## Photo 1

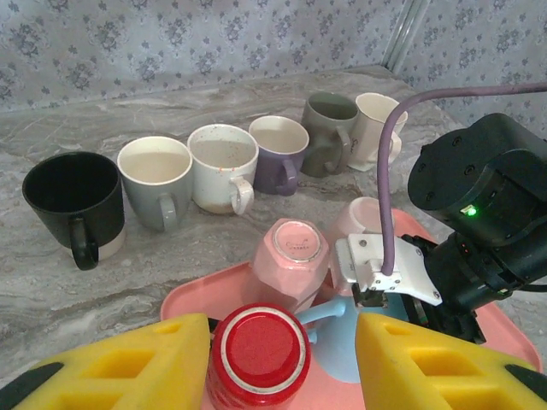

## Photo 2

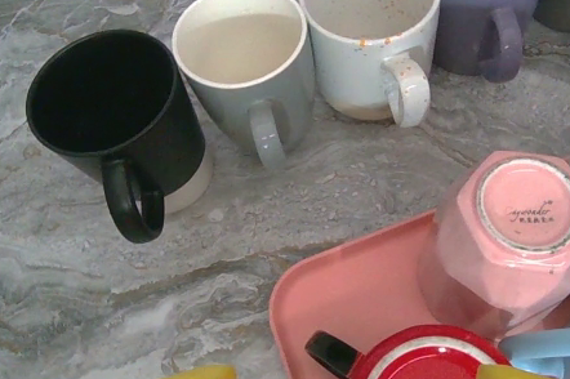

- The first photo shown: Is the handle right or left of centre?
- left
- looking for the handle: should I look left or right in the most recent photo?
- left
